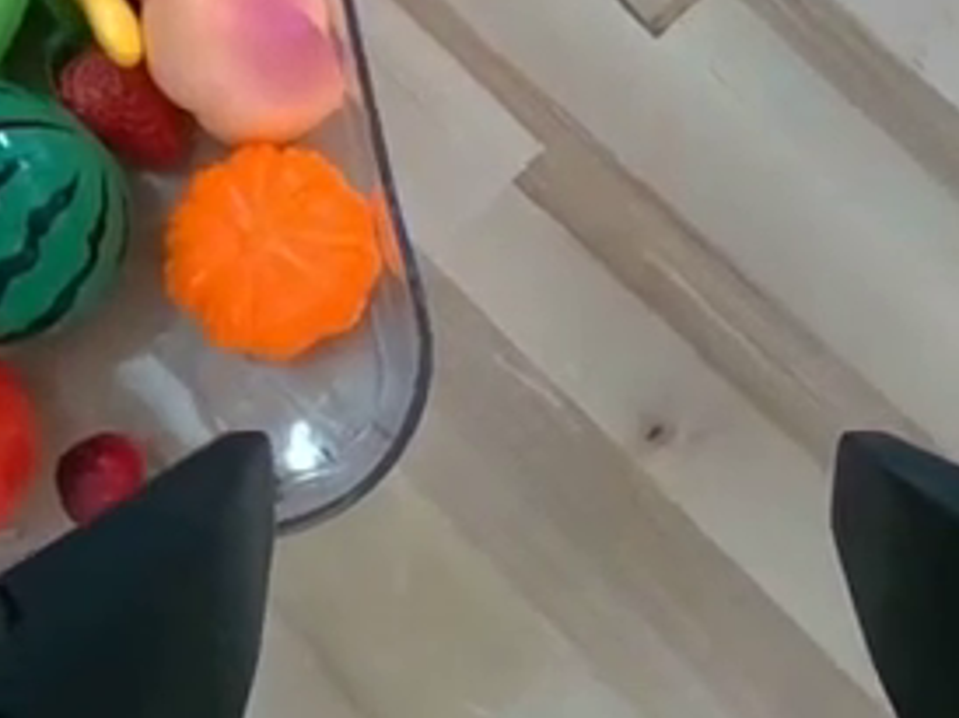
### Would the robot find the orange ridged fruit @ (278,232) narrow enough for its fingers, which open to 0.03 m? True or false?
false

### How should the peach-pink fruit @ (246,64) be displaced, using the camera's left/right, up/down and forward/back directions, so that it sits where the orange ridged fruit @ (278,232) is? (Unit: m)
right 0.009 m, then down 0.041 m, then back 0.007 m

